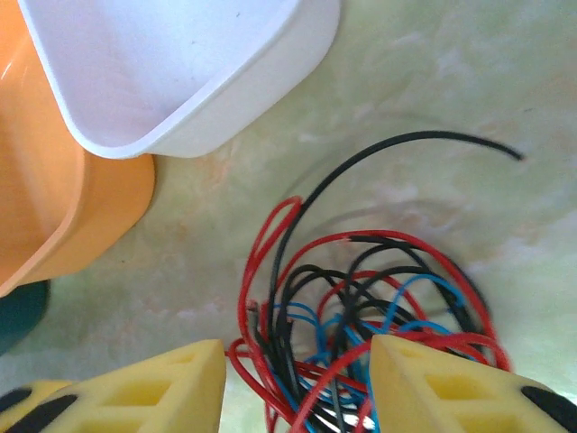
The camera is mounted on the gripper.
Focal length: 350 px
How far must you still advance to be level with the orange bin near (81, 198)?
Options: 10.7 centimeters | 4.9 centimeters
10.7 centimeters
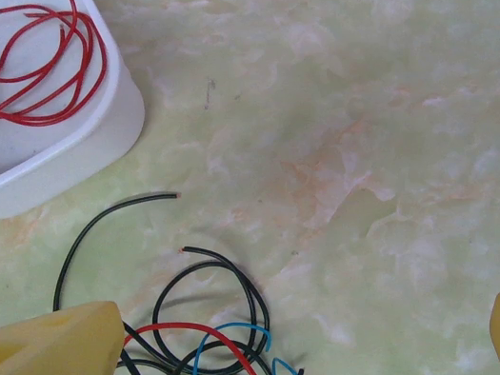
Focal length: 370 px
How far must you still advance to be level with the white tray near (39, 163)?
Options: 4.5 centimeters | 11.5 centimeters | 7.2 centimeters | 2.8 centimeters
11.5 centimeters
